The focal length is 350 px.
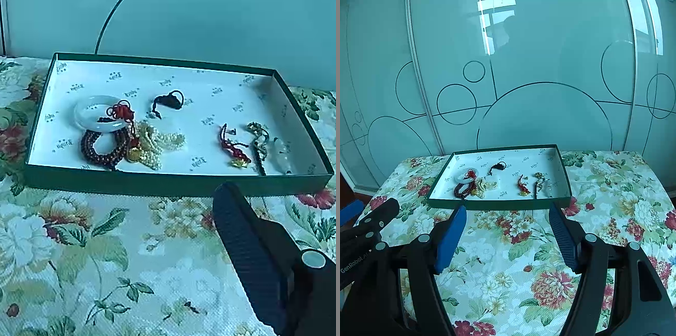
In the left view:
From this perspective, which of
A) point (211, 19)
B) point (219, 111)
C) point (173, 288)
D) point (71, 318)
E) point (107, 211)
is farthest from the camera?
point (211, 19)

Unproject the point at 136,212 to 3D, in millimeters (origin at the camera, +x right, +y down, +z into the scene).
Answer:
(-30, 43, 334)

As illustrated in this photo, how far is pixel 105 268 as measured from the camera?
287 millimetres

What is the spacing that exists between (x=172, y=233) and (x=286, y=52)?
393 millimetres

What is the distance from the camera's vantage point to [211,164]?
392 millimetres

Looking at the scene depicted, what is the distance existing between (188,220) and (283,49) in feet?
1.208

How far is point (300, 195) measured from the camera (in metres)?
0.385

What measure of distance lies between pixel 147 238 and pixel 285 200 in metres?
0.164

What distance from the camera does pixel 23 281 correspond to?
0.856 ft

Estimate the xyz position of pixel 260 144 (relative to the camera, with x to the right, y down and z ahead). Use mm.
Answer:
(118, -26, 428)

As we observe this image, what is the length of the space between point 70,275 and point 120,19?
383 mm

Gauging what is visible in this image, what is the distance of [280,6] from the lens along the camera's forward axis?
48.8 cm

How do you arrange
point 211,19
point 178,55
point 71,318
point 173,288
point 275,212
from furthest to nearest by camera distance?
point 178,55, point 211,19, point 275,212, point 173,288, point 71,318

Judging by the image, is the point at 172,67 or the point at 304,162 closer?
the point at 304,162

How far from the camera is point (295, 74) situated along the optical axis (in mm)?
585

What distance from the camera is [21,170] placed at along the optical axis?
335 mm

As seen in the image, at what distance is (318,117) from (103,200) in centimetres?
35.5

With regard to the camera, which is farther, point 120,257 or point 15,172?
point 15,172

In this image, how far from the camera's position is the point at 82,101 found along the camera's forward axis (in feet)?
1.350

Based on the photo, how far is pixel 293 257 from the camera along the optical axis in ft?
0.285

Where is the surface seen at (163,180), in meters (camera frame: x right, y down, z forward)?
(-0.004, 0.012, 0.329)

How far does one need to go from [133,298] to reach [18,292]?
0.308ft

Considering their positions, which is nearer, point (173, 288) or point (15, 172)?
point (173, 288)
